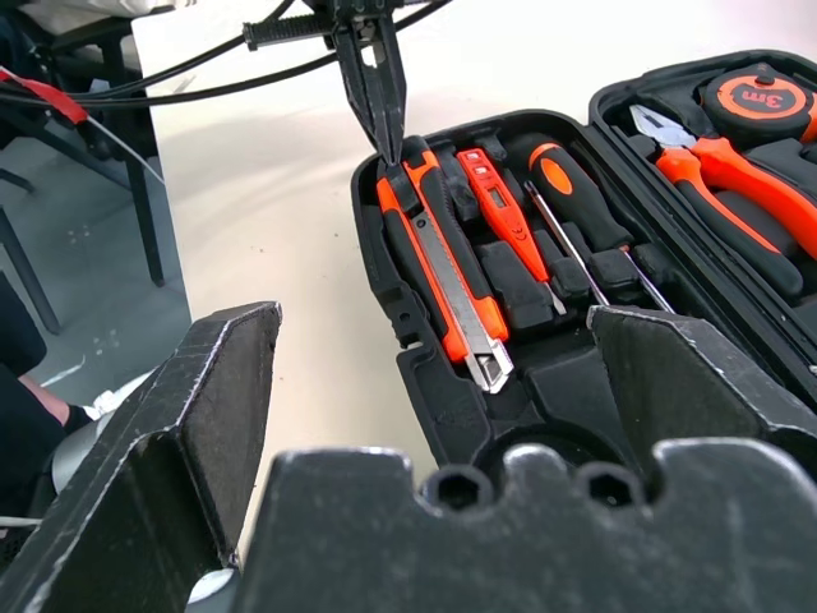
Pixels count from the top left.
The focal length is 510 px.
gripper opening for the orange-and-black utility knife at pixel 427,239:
3.2 centimeters
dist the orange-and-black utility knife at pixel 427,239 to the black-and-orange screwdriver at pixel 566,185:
8.3 centimeters
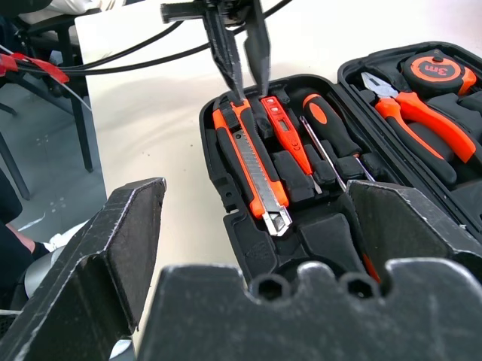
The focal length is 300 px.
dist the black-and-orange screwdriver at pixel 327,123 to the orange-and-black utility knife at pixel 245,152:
8.2 centimeters
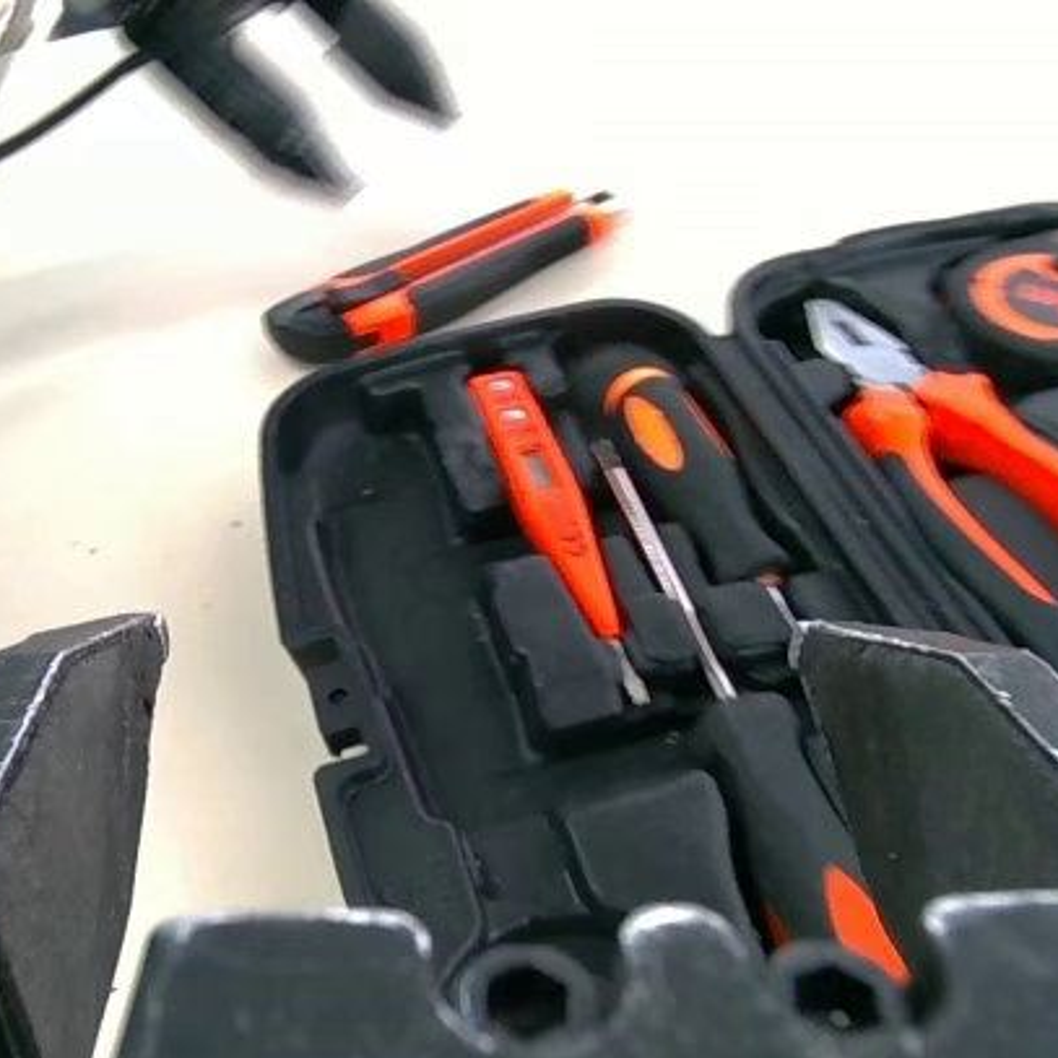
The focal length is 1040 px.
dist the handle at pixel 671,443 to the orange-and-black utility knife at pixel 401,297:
12.4 centimeters
